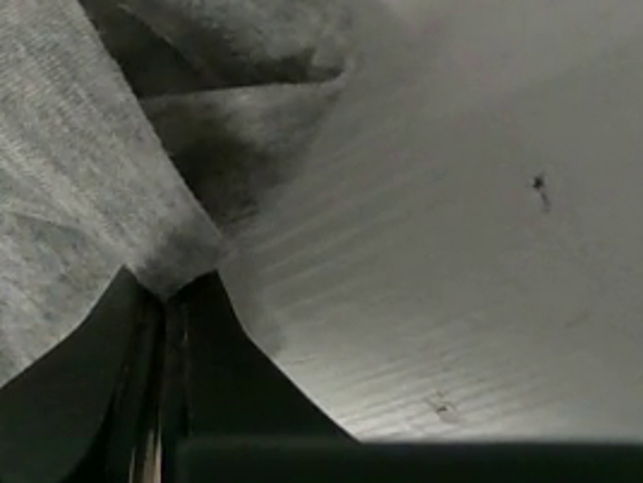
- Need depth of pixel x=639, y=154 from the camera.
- about 12.5 centimeters
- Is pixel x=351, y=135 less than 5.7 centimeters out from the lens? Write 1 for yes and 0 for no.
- 0
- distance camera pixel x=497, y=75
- about 12.0 centimeters
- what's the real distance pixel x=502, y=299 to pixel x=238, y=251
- about 4.1 centimeters
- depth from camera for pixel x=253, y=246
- about 14.7 centimeters
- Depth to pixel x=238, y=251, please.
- about 14.9 centimeters
